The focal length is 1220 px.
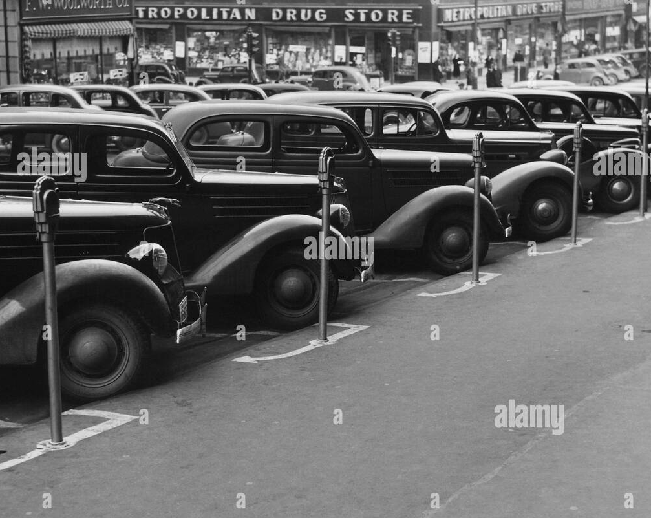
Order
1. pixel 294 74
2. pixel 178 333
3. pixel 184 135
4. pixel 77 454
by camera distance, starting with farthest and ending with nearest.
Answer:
pixel 294 74
pixel 184 135
pixel 178 333
pixel 77 454

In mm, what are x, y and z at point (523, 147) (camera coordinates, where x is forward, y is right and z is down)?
(17406, 2816, -1592)

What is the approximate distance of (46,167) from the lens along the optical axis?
10.5 meters

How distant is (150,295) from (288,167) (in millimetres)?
4423

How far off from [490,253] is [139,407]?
7.38 m

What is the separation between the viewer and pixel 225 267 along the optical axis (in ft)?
35.0

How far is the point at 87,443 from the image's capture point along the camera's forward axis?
789cm

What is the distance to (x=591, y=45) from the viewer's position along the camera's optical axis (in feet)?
250

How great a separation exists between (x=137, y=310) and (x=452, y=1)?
51675mm

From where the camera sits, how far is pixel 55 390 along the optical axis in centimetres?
775

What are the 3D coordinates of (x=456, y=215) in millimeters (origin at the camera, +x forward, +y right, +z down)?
(13784, 1480, -496)

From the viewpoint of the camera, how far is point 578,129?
1498cm

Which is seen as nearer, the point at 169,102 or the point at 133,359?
the point at 133,359

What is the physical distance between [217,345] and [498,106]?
27.8 feet

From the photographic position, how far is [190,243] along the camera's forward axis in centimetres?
1112

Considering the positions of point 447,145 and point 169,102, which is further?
point 169,102

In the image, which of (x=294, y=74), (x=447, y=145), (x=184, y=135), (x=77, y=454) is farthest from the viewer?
(x=294, y=74)

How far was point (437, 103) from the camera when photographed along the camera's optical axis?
17429 millimetres

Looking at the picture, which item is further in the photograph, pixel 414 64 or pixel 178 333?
pixel 414 64

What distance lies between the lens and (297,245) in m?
11.0

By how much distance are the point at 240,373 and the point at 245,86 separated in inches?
661

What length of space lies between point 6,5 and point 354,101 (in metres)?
21.6

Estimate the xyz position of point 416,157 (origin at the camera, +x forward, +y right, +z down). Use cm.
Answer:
(1439, 106, -119)
